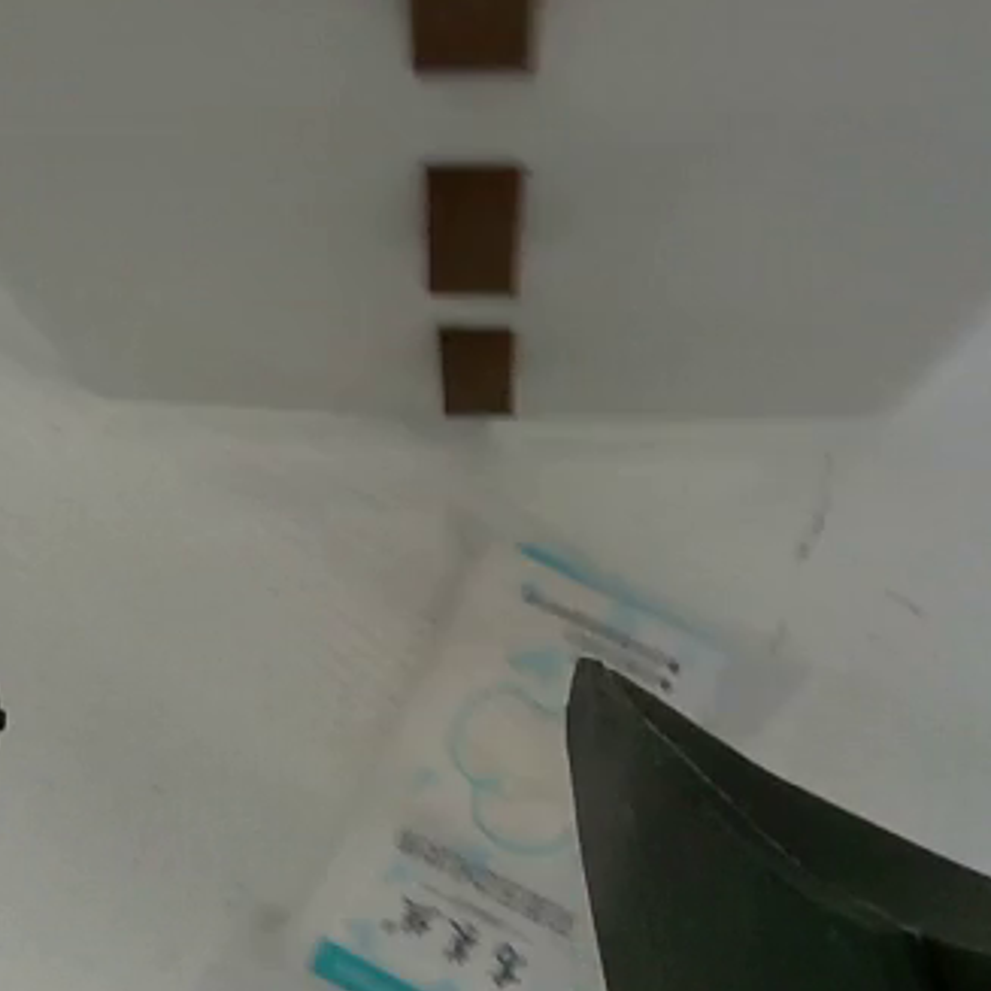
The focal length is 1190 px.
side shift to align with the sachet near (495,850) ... right: 5 cm
